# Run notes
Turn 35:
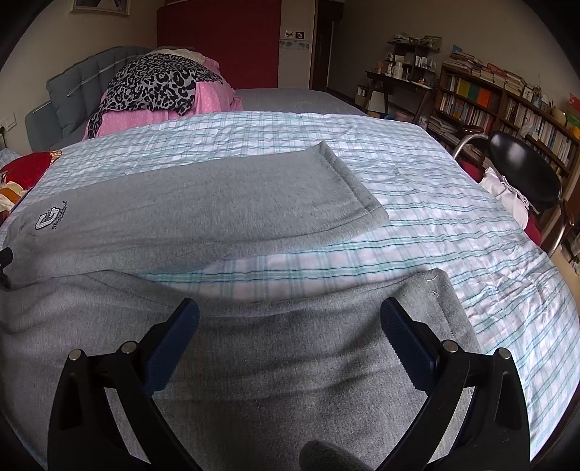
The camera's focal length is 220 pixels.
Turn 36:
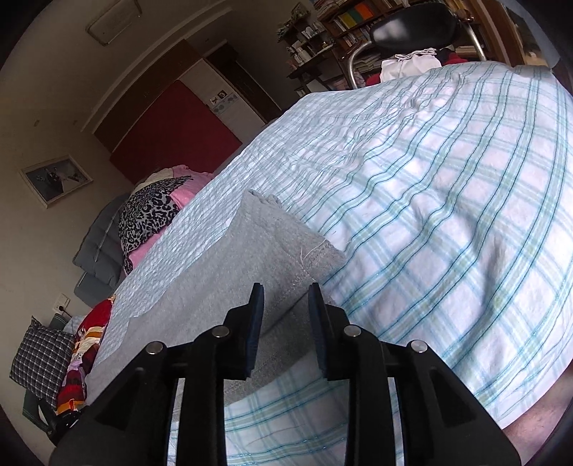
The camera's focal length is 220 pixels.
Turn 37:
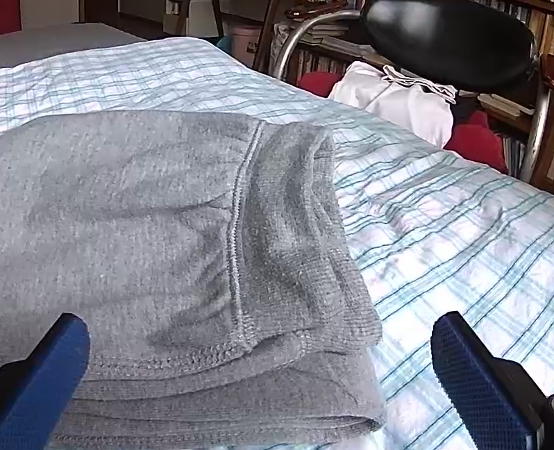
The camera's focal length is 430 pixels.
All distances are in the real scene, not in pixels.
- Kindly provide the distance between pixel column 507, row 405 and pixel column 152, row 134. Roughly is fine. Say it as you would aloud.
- twenty-four centimetres
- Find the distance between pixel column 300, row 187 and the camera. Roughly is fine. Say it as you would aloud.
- twenty centimetres
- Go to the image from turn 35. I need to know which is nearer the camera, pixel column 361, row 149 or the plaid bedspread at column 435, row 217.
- the plaid bedspread at column 435, row 217
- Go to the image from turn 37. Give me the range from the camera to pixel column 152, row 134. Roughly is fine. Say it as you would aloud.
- twenty-six centimetres
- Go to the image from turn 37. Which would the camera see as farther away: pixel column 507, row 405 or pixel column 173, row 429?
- pixel column 173, row 429
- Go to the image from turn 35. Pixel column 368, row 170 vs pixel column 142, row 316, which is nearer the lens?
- pixel column 142, row 316
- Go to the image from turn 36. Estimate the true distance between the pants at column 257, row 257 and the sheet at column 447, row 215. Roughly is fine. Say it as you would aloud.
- seventeen centimetres
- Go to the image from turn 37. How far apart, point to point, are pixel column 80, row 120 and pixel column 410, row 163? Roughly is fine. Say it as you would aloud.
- twenty-eight centimetres
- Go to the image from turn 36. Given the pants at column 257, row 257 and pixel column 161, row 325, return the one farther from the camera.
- pixel column 161, row 325
